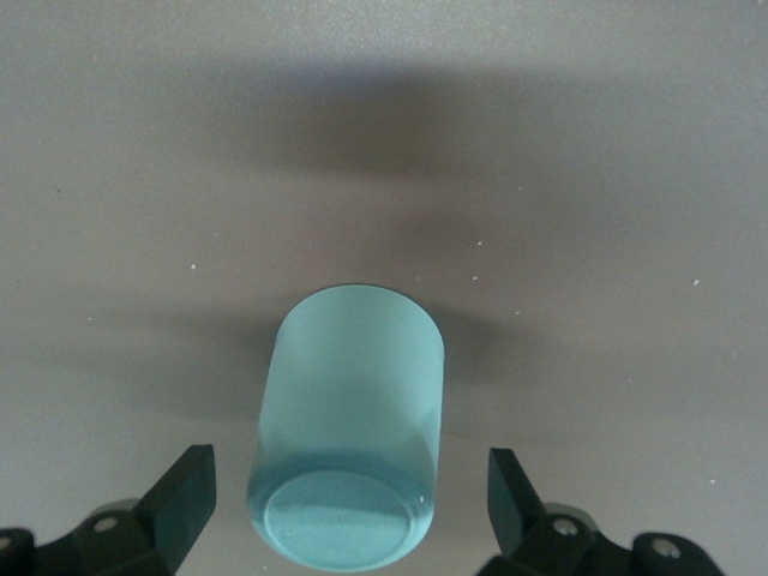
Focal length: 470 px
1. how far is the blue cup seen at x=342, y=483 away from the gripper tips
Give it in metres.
The gap is 0.034 metres.
